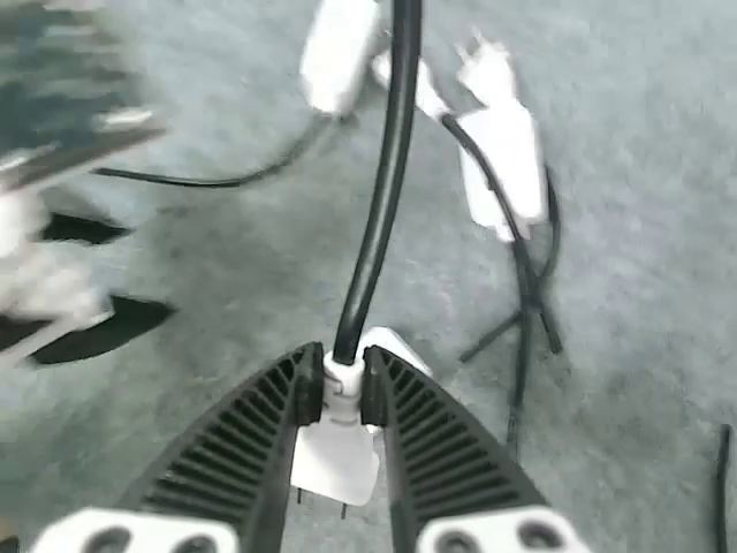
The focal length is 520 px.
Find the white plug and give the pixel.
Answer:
(335, 455)

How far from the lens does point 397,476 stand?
90 mm

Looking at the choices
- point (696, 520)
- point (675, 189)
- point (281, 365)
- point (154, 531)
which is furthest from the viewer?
point (675, 189)

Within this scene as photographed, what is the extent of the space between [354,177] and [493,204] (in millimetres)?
67

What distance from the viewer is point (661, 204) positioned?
0.798ft

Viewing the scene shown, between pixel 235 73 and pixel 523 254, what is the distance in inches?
6.71

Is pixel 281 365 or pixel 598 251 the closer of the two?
pixel 281 365

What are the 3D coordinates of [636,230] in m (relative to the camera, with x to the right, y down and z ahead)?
(0.125, -0.018, 0.241)

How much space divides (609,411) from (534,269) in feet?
0.225

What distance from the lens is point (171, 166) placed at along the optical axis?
260mm

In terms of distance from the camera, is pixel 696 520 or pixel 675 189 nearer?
pixel 696 520

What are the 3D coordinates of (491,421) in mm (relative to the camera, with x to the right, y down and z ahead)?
(55, 65, 226)

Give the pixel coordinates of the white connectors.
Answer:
(501, 161)

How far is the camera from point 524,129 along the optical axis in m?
0.231

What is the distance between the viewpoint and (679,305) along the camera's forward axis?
23.3 cm

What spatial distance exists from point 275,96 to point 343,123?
38 mm

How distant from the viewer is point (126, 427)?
0.768 ft

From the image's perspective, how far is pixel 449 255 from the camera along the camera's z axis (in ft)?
0.797

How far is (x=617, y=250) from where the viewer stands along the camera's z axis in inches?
9.43
